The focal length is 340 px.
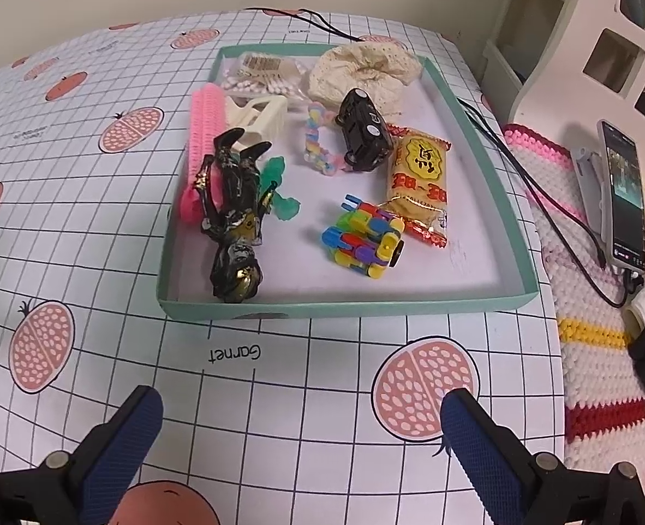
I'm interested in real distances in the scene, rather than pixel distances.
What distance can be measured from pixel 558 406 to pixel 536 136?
296 millimetres

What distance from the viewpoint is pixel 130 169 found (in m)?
0.233

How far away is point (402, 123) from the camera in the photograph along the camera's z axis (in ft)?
0.950

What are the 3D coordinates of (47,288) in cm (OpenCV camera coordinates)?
(-19.6, 1.5, 17.9)

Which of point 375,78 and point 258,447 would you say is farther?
point 375,78

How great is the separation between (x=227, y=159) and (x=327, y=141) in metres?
0.101

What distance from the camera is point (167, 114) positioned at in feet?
0.877

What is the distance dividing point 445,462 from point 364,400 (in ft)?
0.209

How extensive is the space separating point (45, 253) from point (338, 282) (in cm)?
22.4

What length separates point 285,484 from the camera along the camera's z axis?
14.7 cm

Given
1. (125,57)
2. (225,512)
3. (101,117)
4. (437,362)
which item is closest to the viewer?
(225,512)

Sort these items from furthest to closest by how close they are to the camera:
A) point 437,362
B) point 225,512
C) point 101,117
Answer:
point 101,117
point 437,362
point 225,512

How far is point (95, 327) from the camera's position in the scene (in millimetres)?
171

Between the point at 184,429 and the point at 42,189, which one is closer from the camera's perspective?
the point at 184,429

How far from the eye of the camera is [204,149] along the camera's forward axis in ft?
0.625

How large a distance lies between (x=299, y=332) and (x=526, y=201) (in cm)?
23.7

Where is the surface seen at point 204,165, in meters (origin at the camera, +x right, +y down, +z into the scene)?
(-0.064, -0.055, 0.170)

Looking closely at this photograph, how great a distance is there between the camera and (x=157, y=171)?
0.762 ft

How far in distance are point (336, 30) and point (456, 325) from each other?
16.27 inches

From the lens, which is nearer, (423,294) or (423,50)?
(423,294)

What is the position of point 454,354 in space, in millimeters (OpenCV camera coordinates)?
(81, 54, 187)

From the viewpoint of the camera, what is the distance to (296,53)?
1.009 ft

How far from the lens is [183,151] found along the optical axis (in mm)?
244
